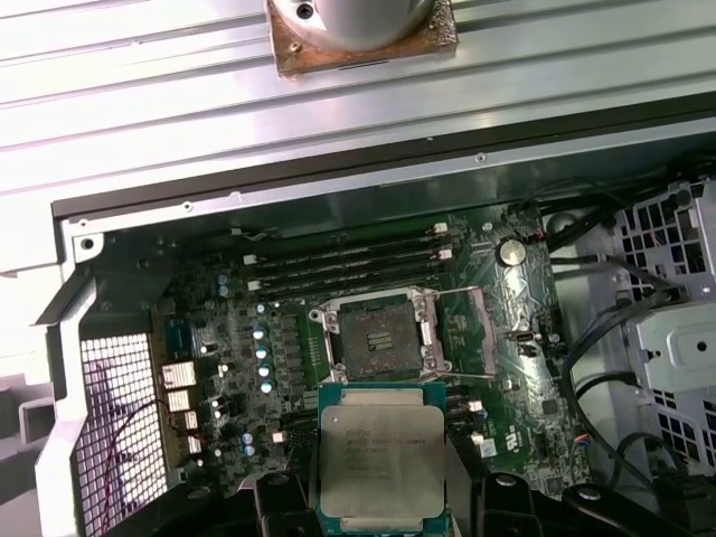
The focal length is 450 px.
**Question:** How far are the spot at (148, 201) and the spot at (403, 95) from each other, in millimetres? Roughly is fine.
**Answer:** 250 mm.

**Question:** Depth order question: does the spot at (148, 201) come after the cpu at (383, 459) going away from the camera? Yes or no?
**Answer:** Yes.

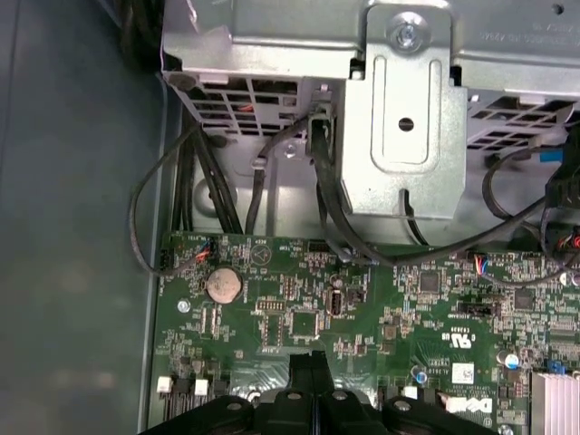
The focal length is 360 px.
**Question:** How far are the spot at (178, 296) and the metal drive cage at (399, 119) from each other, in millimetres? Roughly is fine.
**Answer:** 157 mm.

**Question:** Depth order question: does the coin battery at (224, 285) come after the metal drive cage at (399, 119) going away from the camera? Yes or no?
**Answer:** Yes.

